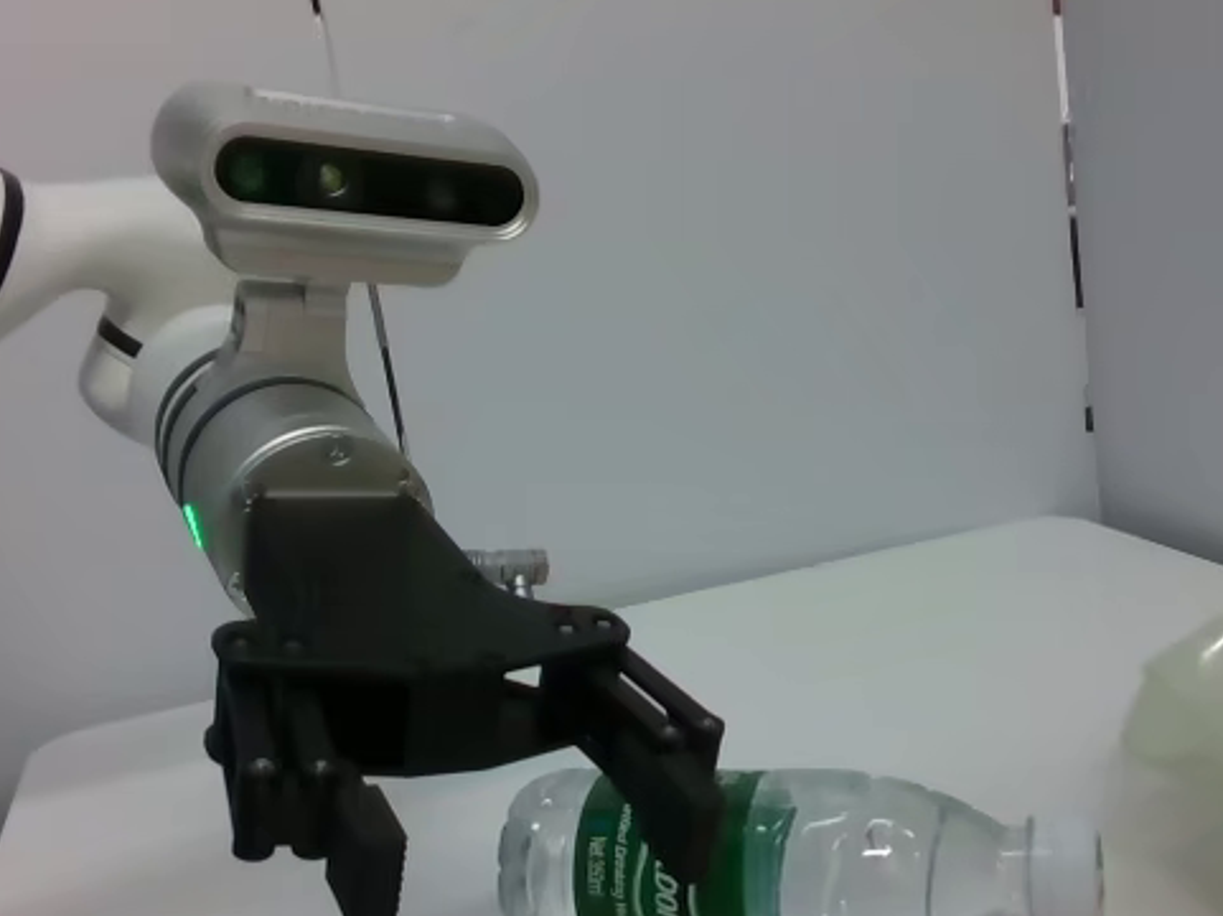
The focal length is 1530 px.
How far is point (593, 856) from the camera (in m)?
0.461
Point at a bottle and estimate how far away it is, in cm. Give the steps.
Location: (845, 871)
Edge pixels: (501, 872), (1101, 877)
Size in the image = √((1101 - 501)² + (877 - 872)²) = 600 px
Real size ≈ 17.7 cm
Distance = focal length · real size / size in the image = 1530 · 17.7 / 600 = 45.1 cm
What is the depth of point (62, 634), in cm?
82.7
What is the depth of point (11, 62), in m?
0.758
